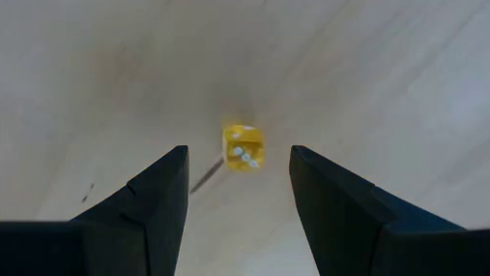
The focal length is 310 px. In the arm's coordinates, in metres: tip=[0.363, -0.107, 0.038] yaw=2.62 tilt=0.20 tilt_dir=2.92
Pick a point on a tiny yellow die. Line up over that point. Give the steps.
Tiny yellow die: at (241, 145)
Where the gripper would land: (215, 123)
Gap right in the picture ≈ 0.008 m
Gap up in the picture ≈ -0.004 m
Picture right, in the arm's axes = (cos(yaw), sin(yaw)) = (cos(2.62), sin(2.62)) = (-0.867, 0.498)
Picture up, in the arm's axes = (-sin(yaw), cos(yaw)) = (-0.498, -0.867)
Move = gap right · picture right + gap up · picture up = 0.008 · (-0.867, 0.498) + (-0.004) · (-0.498, -0.867) = (-0.005, 0.007) m
Target = tip + move = (0.363, -0.107) + (-0.005, 0.007) = (0.358, -0.100) m
Distance to move = √((-0.005)² + 0.007²) = 0.009 m
Lined up to begin with (within 0.02 m)? 0.009 < 0.02, so yes
